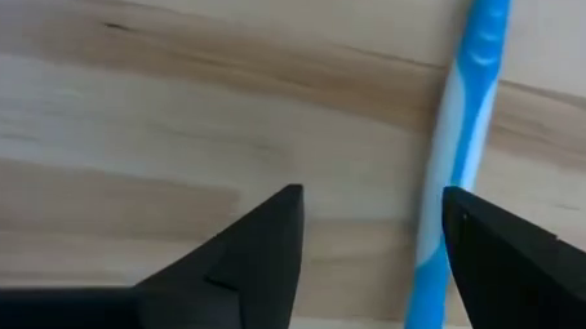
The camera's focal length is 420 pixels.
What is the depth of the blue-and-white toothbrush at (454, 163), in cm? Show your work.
Real span ≈ 1.3 cm
Edge pixels: (430, 158), (477, 168)
Apparent span = √((477 - 430)² + (168 - 158)²) = 48 px
Depth = focal length × real span / apparent span = 420 × 1.3 / 48 = 11.4 cm
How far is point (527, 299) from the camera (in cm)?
6.8
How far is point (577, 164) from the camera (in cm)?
12.9
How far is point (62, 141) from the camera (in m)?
0.105
